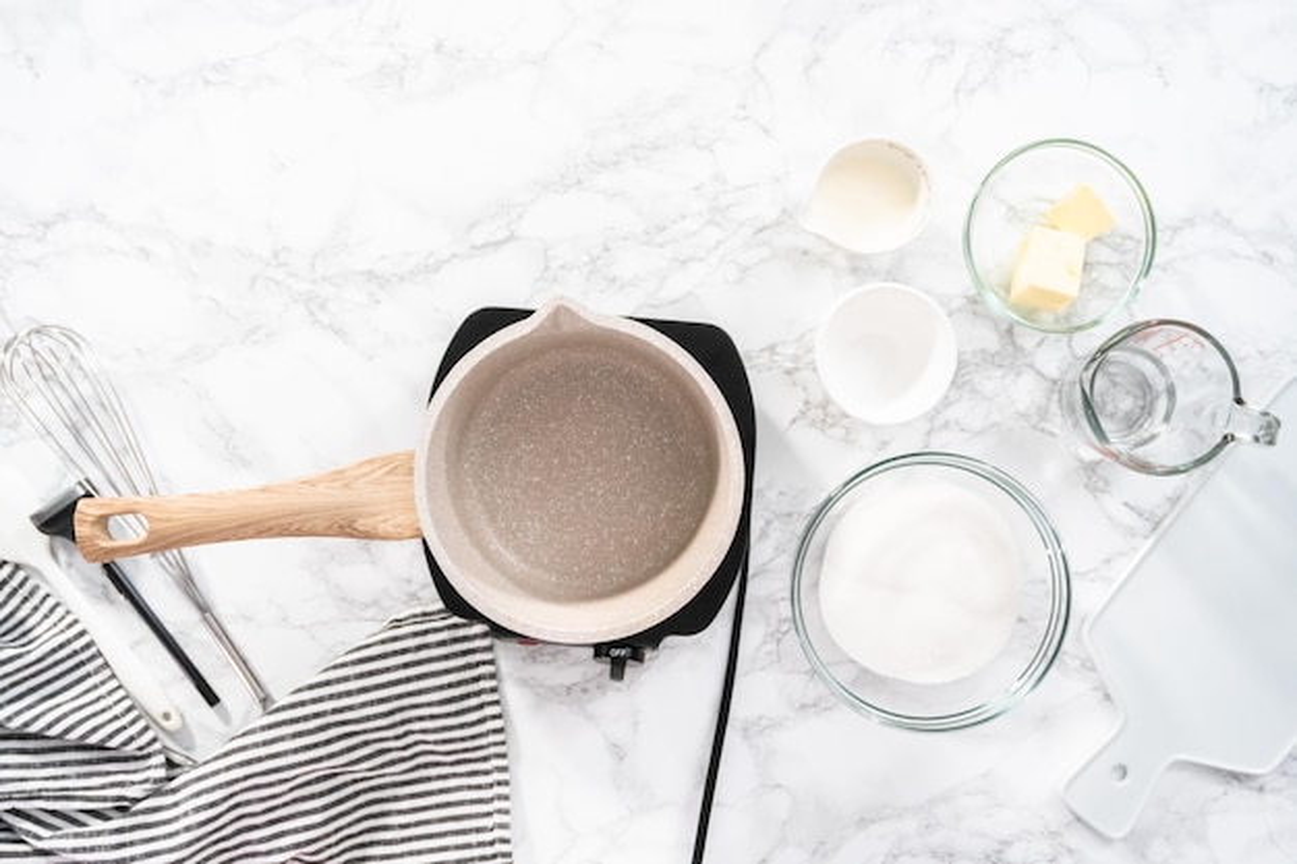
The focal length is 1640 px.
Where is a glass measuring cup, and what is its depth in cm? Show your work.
Pixel: (1161, 398)
Edge pixels: (1061, 388), (1277, 417)
Span in the image = sqrt((1277 - 1061)^2 + (417 - 388)^2) = 218 px
Real span: about 12.5 cm
Depth = focal length * real span / span in the image = 1640 * 12.5 / 218 = 94.0 cm
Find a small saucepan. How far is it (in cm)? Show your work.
Pixel: (519, 485)
Edge pixels: (77, 535), (742, 461)
Span in the image = sqrt((742 - 77)^2 + (535 - 461)^2) = 669 px
Real span: about 36.1 cm
Depth = focal length * real span / span in the image = 1640 * 36.1 / 669 = 88.5 cm
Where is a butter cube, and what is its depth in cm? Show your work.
Pixel: (1047, 270)
Edge pixels: (1028, 307), (1068, 233)
Span in the image = sqrt((1068 - 1028)^2 + (307 - 233)^2) = 84 px
Real span: about 4.7 cm
Depth = focal length * real span / span in the image = 1640 * 4.7 / 84 = 91.8 cm
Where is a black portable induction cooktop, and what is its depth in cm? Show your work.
Pixel: (742, 411)
Edge pixels: (635, 320), (659, 643)
Span in the image = sqrt((659 - 635)^2 + (643 - 320)^2) = 324 px
Real span: about 17.5 cm
Depth = focal length * real span / span in the image = 1640 * 17.5 / 324 = 88.6 cm
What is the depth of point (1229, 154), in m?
0.957
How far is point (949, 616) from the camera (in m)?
0.919
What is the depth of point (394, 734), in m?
0.954
